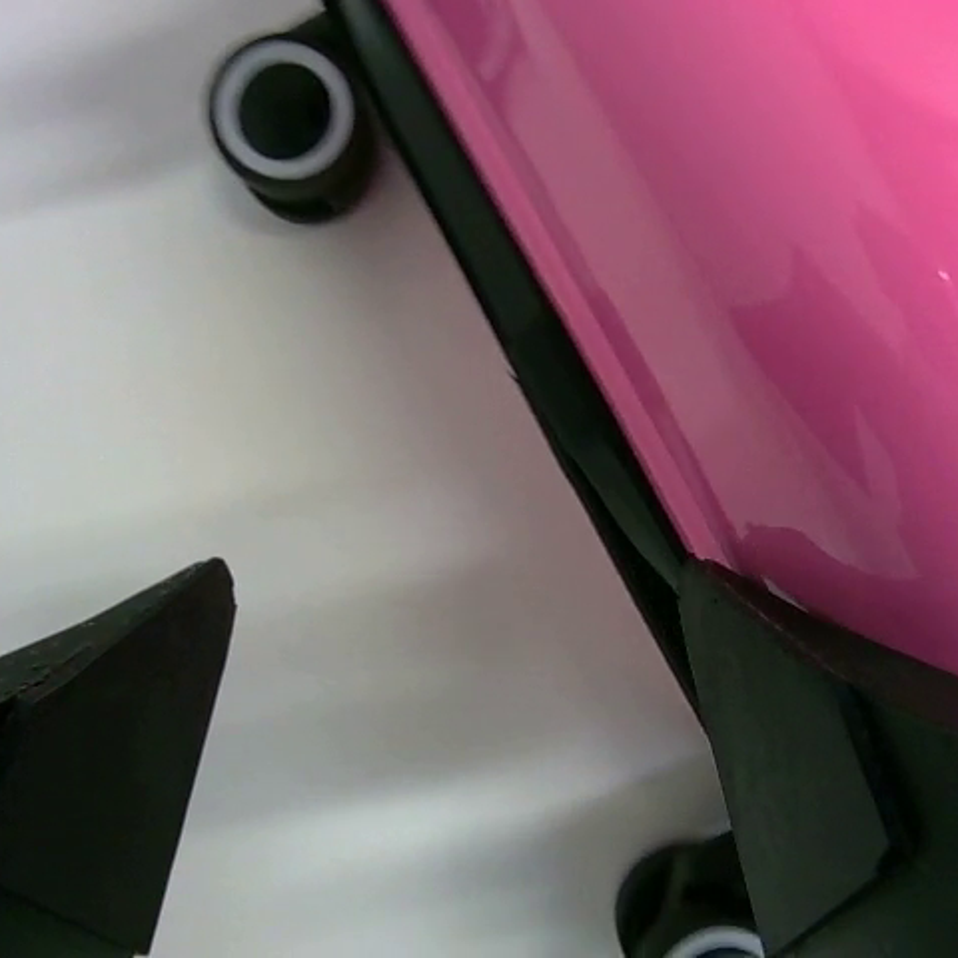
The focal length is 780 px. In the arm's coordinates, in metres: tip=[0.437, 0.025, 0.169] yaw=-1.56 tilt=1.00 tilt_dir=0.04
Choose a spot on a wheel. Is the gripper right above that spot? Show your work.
Wheel: pixel (292, 128)
Where the gripper would land: (493, 580)
Gap right in the image ≈ -0.064 m
Gap up in the image ≈ 0.156 m
Image right, in the arm's axes = (cos(yaw), sin(yaw)) = (cos(-1.56), sin(-1.56)) = (0.011, -1.000)
Image up, in the arm's axes = (-sin(yaw), cos(yaw)) = (1.000, 0.011)
Move = gap right × image right + gap up × image up = -0.064 × (0.011, -1.000) + 0.156 × (1.000, 0.011) = (0.155, 0.066) m
New position = tip + move = (0.437, 0.025) + (0.155, 0.066) = (0.592, 0.091) m
Length of the move = √(0.155² + 0.066²) = 0.168 m
Lined up (within 0.02 m)? 0.168 ≥ 0.02, so no
